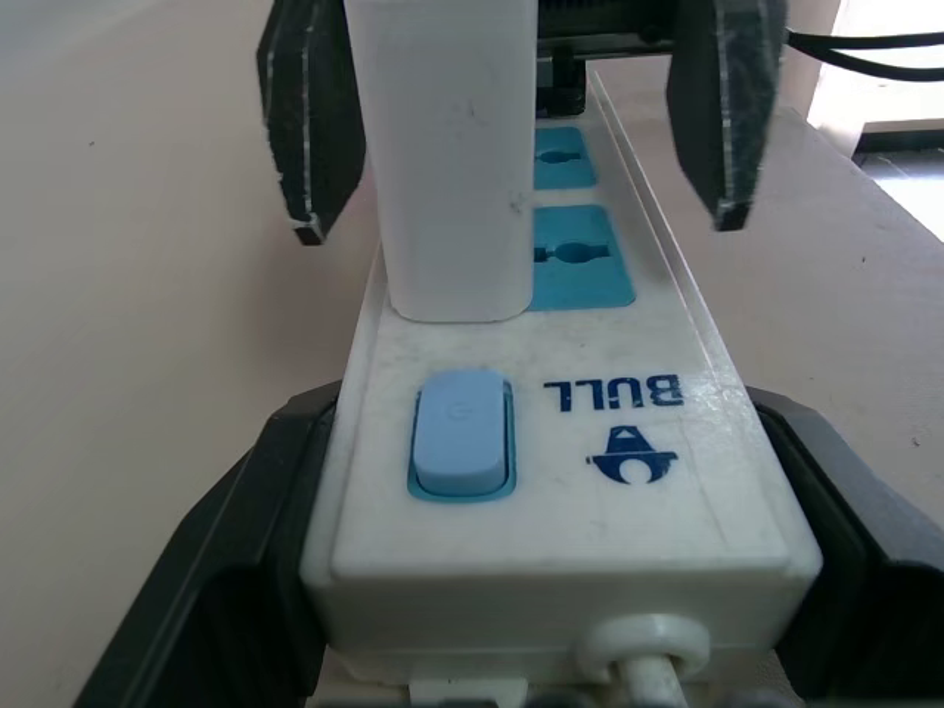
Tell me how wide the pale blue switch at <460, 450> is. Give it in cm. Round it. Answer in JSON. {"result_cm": 1}
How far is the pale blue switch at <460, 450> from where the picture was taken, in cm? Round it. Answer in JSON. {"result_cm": 7}
